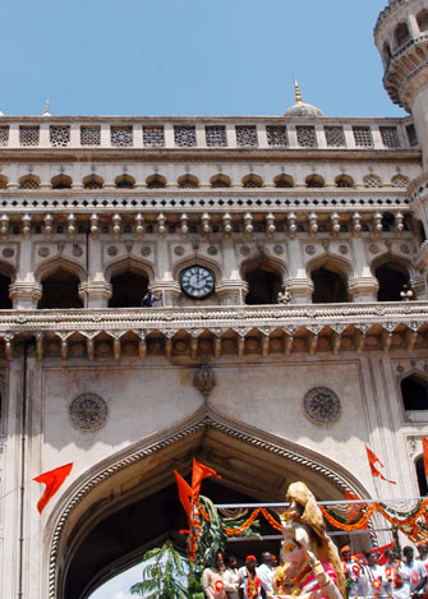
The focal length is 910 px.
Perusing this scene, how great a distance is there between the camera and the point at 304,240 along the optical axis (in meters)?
23.5

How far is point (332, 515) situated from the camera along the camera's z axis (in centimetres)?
2057

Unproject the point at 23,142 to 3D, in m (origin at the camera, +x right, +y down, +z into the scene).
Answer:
(-5.19, -4.28, 24.35)

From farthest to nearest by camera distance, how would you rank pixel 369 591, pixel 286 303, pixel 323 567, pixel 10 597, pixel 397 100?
pixel 397 100, pixel 286 303, pixel 10 597, pixel 369 591, pixel 323 567

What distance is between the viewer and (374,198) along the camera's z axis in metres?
23.8

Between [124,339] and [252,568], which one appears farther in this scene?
[124,339]

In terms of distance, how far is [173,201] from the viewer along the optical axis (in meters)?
23.0

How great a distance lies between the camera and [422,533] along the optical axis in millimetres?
16929

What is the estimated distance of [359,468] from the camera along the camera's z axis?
20528 mm

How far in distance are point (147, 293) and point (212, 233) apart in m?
2.27

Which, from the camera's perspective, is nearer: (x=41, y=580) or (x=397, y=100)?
(x=41, y=580)

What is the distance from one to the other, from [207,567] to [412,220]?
468 inches

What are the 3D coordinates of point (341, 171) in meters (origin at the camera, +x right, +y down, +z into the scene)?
(3.48, -3.48, 24.69)

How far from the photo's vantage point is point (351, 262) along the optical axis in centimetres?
2332

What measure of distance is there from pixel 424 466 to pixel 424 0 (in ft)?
44.7

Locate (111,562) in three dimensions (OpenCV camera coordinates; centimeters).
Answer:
(-287, 736, 2571)

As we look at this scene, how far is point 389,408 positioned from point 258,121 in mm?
8966

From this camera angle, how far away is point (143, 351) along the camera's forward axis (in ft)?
68.1

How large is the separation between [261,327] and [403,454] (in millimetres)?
4212

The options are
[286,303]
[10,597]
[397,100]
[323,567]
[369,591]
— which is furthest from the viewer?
[397,100]

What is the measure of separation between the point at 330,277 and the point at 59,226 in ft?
24.4

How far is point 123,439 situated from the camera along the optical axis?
2023 cm

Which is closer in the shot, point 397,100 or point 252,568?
point 252,568
